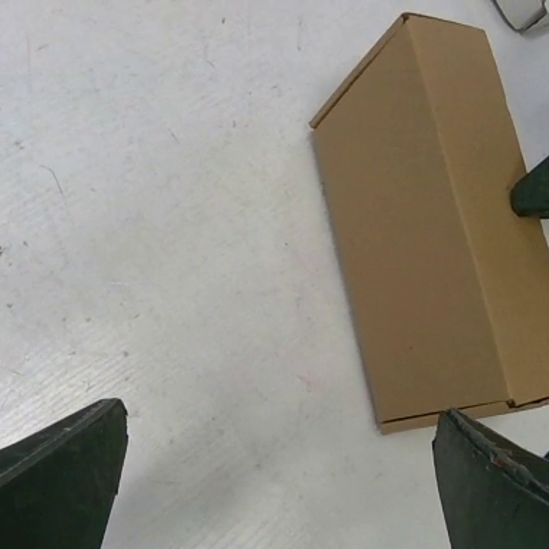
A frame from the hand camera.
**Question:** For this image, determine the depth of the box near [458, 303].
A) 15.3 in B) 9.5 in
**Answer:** B)

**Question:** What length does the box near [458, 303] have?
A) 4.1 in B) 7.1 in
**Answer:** B)

